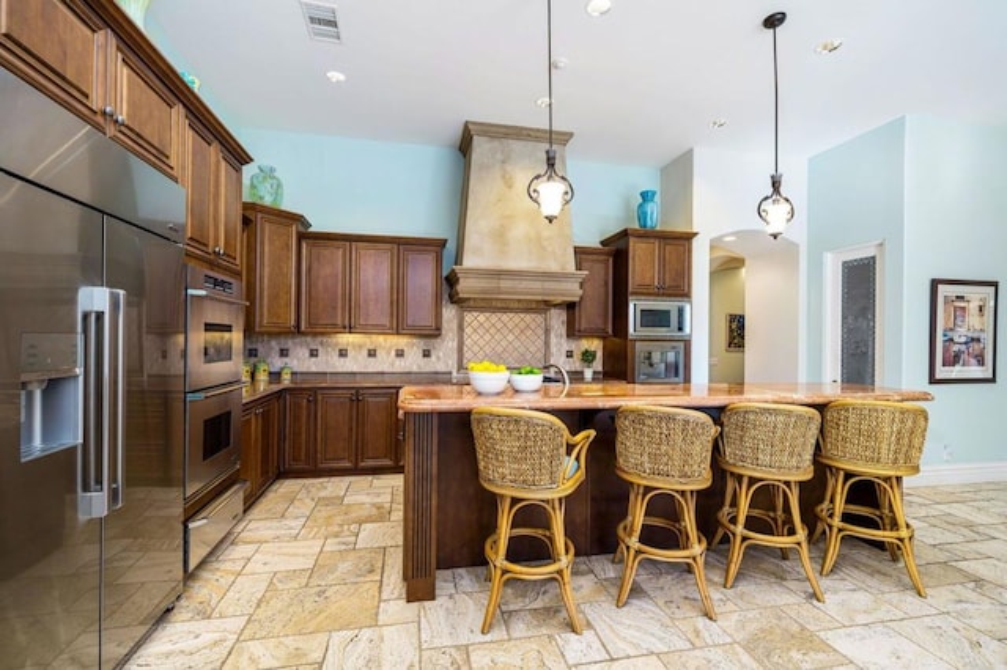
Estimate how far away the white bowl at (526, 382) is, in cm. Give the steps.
Edge pixels: (509, 381), (543, 381)
Actual size ~ 19.0 cm
Apparent size = 543 - 509 = 34 px
Focal length ~ 450 px
Distance = focal length * actual size / apparent size = 450 * 19.0 / 34 = 251.5 cm
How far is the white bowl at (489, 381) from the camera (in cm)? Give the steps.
Edge pixels: (469, 383), (508, 382)
Actual size ~ 20.8 cm
Apparent size = sqrt((508 - 469)**2 + (383 - 382)**2) = 39 px
Distance = focal length * actual size / apparent size = 450 * 20.8 / 39 = 240.0 cm
